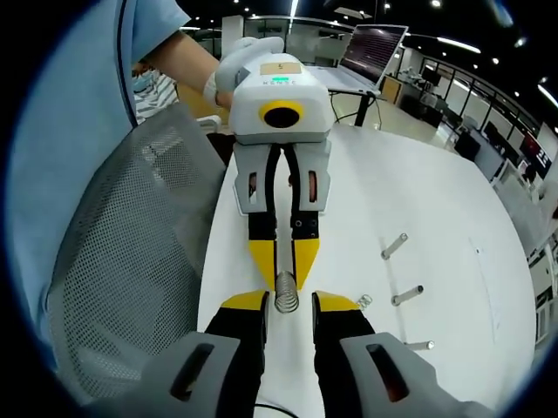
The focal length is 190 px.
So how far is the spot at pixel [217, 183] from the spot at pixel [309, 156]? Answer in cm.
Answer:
about 24.0 cm
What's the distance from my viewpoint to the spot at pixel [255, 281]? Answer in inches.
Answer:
about 8.8 in
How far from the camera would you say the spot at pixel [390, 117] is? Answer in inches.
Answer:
about 110.3 in
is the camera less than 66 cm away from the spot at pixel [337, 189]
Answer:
yes
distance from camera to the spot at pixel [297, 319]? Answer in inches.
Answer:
about 7.8 in
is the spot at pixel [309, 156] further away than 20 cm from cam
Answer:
no
